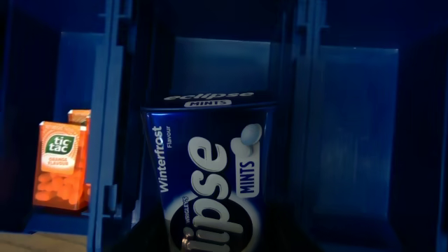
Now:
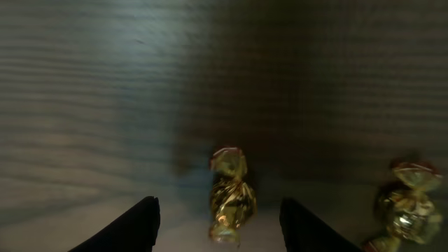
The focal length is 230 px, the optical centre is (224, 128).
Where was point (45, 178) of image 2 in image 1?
out of view
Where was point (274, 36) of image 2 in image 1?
out of view
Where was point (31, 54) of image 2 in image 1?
out of view
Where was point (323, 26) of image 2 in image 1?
out of view
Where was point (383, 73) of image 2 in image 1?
out of view
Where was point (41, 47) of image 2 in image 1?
out of view
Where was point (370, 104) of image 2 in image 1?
out of view
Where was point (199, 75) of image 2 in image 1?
out of view
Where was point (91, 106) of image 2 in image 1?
out of view
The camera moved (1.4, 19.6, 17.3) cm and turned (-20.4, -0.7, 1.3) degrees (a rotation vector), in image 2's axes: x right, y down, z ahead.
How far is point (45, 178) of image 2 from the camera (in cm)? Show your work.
Match in image 1: out of view, so can't triangulate
Estimated depth ≈ 12.5 cm
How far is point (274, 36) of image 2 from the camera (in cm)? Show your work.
Match in image 1: out of view, so can't triangulate
Estimated depth ≈ 9.2 cm
